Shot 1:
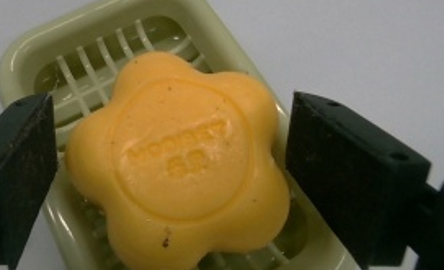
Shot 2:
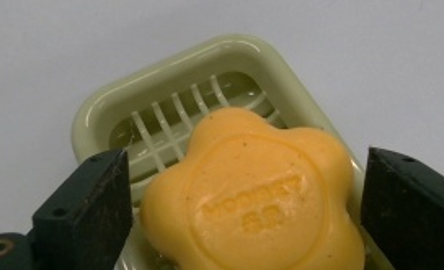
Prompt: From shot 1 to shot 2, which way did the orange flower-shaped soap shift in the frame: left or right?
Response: right

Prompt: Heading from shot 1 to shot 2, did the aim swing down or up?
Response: up

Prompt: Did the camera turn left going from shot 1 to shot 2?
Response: yes

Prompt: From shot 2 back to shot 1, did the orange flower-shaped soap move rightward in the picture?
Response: no

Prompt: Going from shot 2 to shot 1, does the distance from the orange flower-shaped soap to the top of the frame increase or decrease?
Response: decrease

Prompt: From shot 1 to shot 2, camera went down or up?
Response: up

